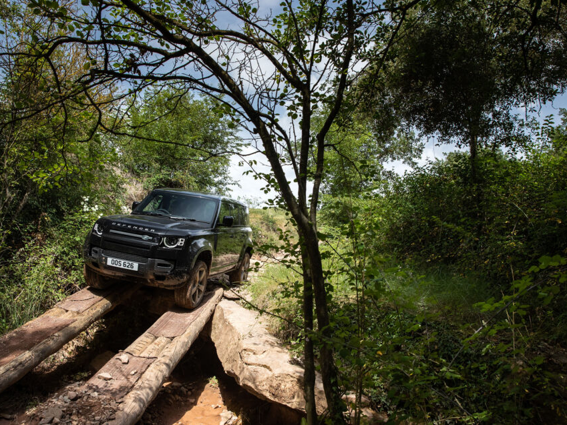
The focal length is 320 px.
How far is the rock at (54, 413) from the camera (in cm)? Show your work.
Opposite edges: (44, 413), (63, 413)
Real size ≈ 17.0 cm
Size in the image = 63 − 44 = 19 px
Depth = focal length × real size / size in the image = 320 × 17.0 / 19 = 286.3 cm
